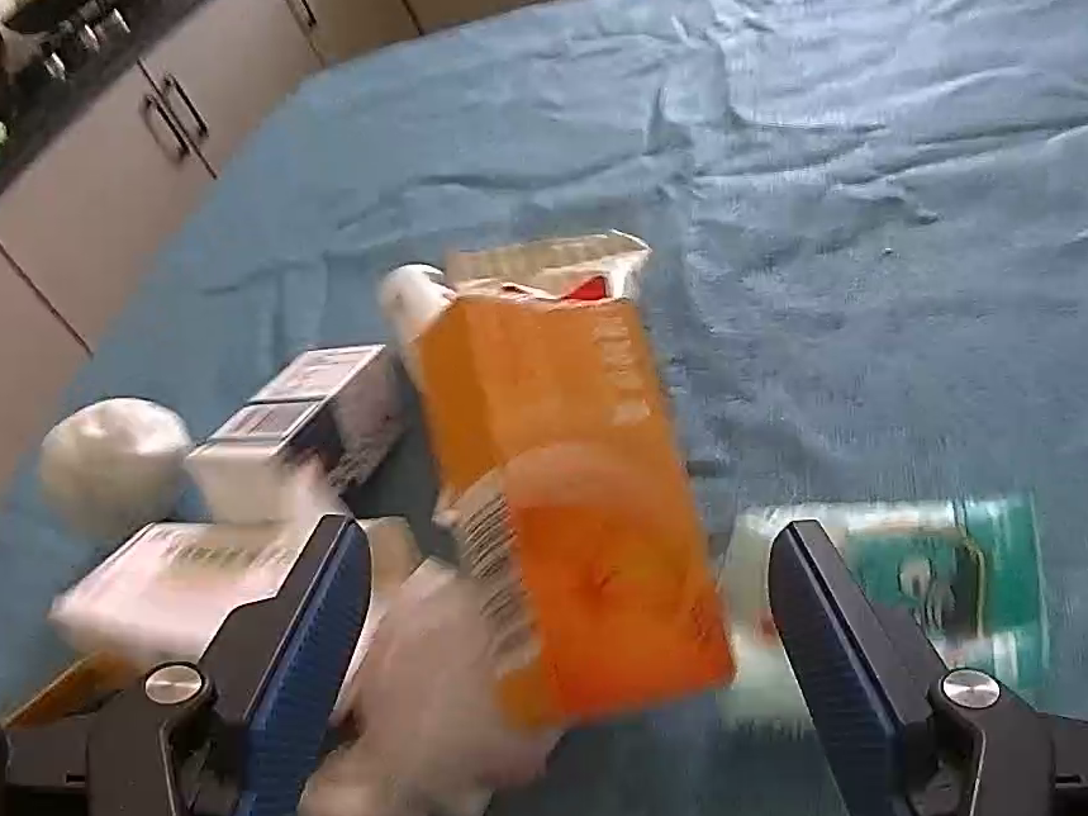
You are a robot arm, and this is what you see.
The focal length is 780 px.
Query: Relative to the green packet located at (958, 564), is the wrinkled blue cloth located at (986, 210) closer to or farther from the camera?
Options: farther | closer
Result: farther
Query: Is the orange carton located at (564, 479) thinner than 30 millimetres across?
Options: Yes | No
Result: No
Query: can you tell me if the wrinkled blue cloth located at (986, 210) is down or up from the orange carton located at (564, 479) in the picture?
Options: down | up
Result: up
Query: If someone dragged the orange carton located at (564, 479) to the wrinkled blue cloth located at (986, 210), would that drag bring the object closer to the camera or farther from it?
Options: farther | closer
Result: farther
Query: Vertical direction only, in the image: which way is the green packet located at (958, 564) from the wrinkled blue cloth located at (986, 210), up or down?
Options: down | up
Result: down
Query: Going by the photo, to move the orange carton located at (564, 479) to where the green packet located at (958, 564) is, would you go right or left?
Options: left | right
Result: right
